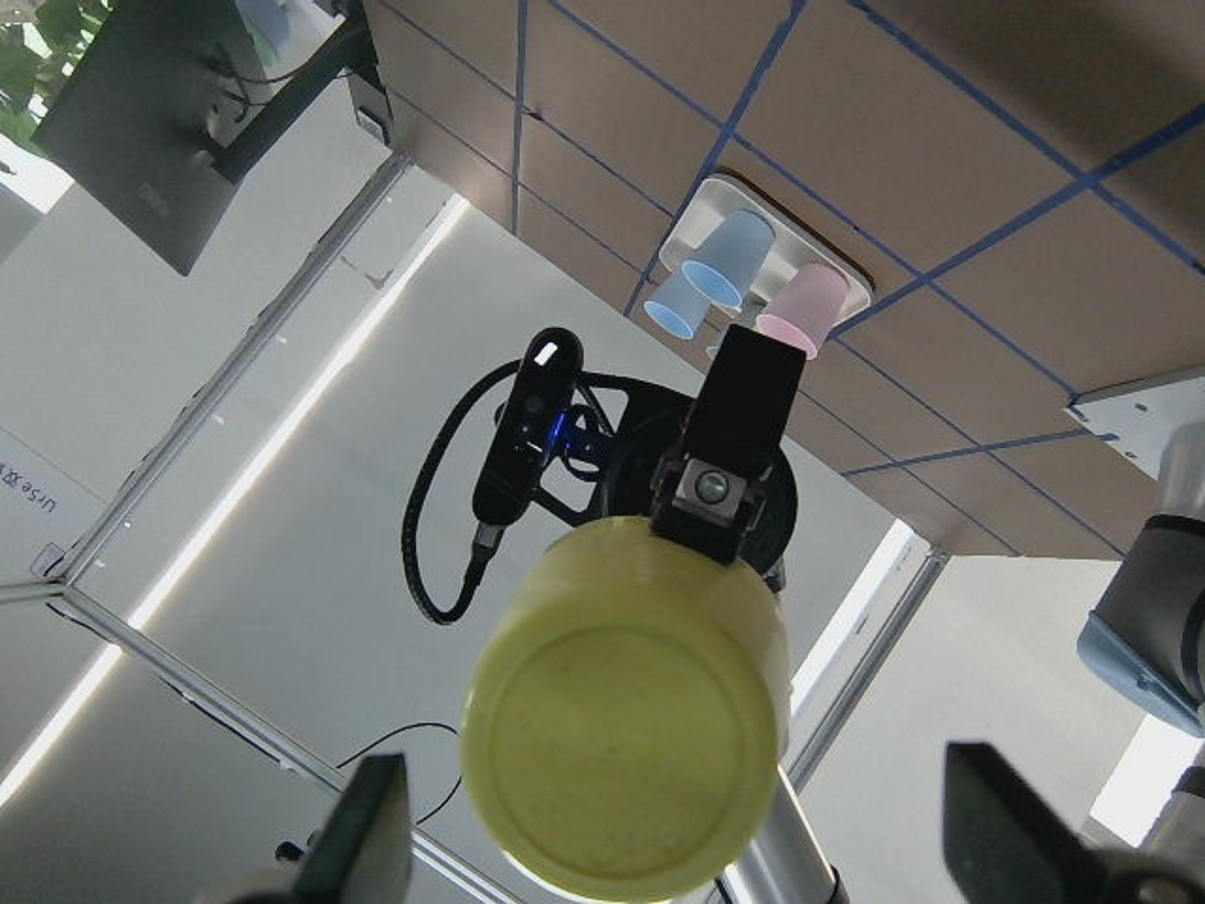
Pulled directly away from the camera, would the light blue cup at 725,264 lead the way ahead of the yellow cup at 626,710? yes
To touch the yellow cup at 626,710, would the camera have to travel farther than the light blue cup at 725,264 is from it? no
